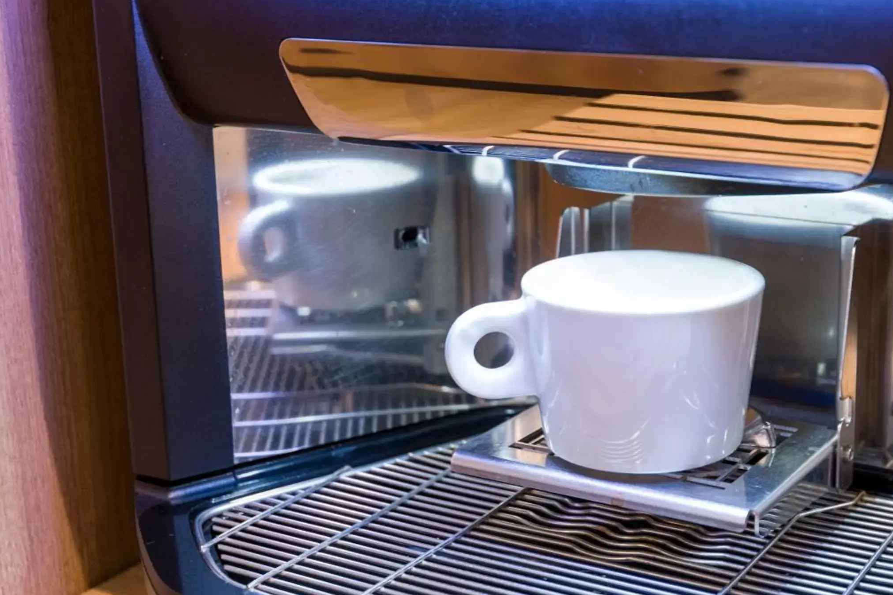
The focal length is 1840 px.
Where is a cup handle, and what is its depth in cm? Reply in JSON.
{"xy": [469, 339], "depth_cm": 72.8}
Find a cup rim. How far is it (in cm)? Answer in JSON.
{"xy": [647, 313], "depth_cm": 67.8}
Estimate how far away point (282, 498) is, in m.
0.76
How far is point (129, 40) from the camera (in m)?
0.71
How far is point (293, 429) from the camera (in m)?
0.79
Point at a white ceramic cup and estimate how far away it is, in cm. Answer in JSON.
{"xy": [624, 357], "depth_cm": 68.4}
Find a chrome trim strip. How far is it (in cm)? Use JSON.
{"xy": [599, 108], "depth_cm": 63.3}
